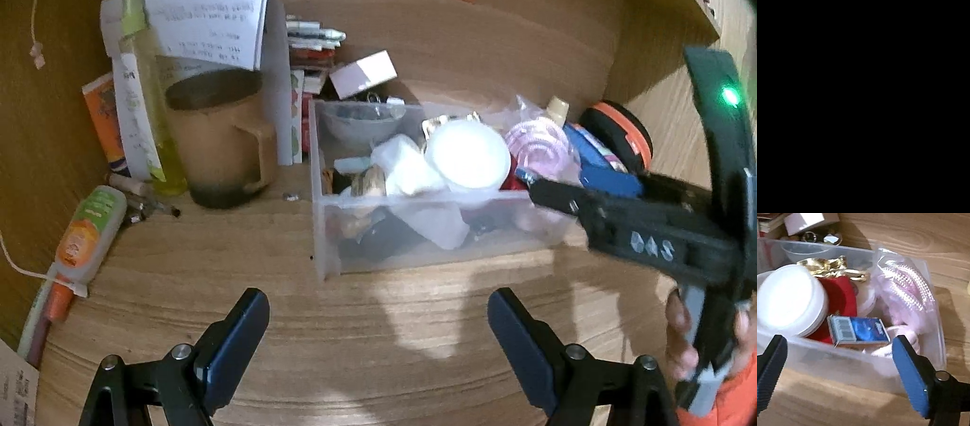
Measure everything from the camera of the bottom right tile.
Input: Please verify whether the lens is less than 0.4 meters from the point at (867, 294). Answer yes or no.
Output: Yes
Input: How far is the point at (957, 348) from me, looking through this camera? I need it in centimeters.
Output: Around 24.0 centimeters
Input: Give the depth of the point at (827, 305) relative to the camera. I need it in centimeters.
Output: Around 16.4 centimeters
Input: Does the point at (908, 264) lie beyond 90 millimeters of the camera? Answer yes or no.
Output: Yes
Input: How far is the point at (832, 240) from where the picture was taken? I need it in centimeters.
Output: Around 28.1 centimeters
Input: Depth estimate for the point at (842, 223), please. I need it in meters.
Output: Around 0.316 meters
